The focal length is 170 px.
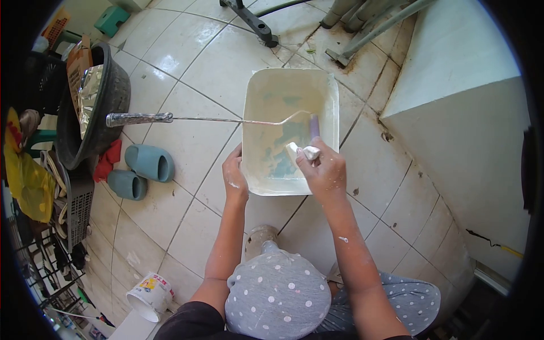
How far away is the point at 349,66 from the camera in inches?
19.67

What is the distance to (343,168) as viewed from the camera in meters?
0.278

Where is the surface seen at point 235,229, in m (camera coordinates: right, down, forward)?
(-0.073, 0.129, 0.356)

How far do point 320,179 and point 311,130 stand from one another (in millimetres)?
251

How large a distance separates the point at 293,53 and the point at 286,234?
623 millimetres

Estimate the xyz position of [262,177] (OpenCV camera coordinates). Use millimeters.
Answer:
(-23, 24, 530)

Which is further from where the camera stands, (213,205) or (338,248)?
(213,205)

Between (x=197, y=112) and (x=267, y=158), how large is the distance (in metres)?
0.283

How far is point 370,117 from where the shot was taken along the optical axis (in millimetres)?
515

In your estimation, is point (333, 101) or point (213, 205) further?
point (213, 205)

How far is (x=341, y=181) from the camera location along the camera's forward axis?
0.927 ft

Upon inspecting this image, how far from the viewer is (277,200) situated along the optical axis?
522 millimetres

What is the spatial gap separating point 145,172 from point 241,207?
380 mm

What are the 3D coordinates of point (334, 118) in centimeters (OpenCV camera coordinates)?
(15.9, -12.6, 39.5)

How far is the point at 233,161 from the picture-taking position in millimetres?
369

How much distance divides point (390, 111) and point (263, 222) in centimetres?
55.0

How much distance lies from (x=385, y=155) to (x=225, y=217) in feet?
1.839

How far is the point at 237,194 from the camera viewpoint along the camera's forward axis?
35.4 centimetres

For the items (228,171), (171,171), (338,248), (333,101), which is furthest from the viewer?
(171,171)

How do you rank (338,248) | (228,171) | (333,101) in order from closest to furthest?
(338,248), (228,171), (333,101)

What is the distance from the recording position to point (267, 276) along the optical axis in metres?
0.178

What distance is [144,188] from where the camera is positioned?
539 mm

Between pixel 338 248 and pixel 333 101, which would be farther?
pixel 333 101
